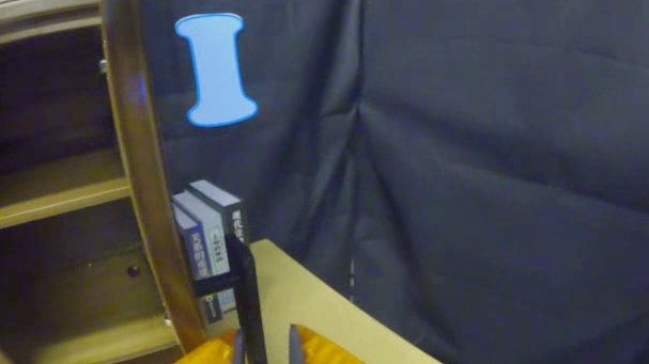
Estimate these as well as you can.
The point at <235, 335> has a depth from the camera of 12.5 cm.
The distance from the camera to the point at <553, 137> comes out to 64.0 cm.
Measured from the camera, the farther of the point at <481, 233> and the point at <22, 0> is the point at <481, 233>.
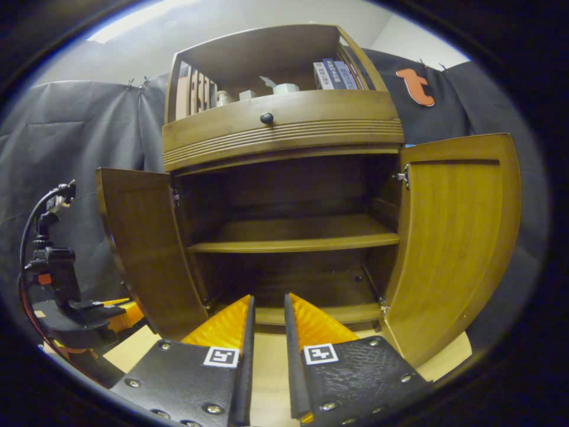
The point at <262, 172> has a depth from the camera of 72.8 cm.
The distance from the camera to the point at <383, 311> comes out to 42.5 cm.
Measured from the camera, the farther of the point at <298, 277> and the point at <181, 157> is the point at <298, 277>.
